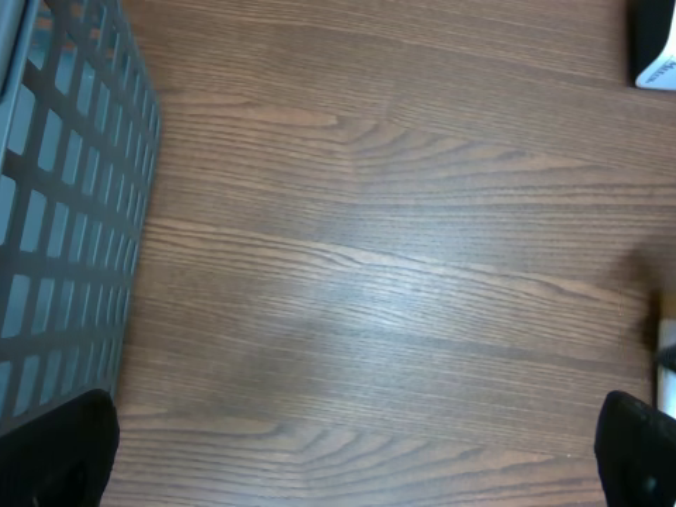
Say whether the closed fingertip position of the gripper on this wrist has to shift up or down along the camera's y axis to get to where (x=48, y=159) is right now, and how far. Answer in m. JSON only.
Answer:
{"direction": "up", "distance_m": 0.076}

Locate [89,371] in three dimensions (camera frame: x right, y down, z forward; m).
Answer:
(-0.160, 0.076, 0.297)

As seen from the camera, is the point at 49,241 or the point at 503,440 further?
the point at 503,440

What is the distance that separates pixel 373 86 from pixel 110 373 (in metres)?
0.342

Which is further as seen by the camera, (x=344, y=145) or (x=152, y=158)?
(x=344, y=145)

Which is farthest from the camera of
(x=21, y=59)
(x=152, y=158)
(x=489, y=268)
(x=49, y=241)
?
(x=489, y=268)

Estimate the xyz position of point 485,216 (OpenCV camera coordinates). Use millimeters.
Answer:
(141, -36, 435)

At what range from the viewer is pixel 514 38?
18.17 inches

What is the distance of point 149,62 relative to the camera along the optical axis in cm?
43.4

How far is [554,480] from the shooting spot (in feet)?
1.341

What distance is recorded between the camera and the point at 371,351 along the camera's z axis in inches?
16.23

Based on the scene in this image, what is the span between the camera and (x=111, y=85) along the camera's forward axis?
0.271m

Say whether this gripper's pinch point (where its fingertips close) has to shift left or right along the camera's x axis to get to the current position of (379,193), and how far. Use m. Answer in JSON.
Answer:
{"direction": "right", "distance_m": 0.038}

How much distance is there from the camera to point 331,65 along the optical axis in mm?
445

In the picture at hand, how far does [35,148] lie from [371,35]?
349 mm

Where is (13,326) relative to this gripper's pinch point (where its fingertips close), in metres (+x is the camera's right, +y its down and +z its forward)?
(-0.139, -0.003, 0.100)

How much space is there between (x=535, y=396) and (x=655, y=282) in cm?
16.8

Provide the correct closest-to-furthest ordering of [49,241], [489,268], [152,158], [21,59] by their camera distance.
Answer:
[21,59] < [49,241] < [152,158] < [489,268]

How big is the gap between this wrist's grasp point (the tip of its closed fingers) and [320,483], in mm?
344

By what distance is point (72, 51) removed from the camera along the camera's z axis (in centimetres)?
21.9

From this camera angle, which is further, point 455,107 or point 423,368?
point 455,107

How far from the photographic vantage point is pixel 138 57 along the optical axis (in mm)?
321

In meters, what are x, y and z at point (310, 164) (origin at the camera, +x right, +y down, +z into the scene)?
(-0.025, -0.084, 0.430)

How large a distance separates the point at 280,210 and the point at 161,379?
181mm

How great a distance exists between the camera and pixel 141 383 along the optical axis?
0.398m

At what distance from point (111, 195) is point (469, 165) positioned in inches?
12.29

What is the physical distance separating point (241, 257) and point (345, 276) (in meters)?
0.096
